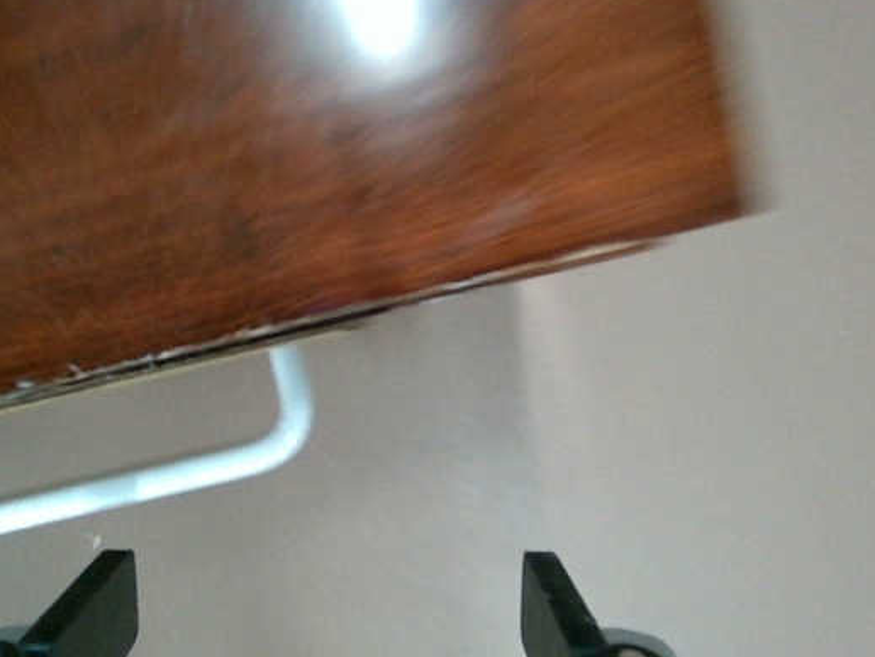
Operator: What lateral and vertical jog brings the TCP onto the line toward the drawer located at <248, 129> in centimetres? Answer in a sentence.
Robot: Shift 1.0 cm left and 10.1 cm up.
Operator: Camera distance of the white U-shaped handle located at <161, 474> in centimetres? Tell me briefly.
Robot: About 32.9 cm from the camera.
Operator: Is the white U-shaped handle located at <161, 474> on the left or right of the gripper as seen in the photo? Tell me briefly.
Robot: Left, I think.
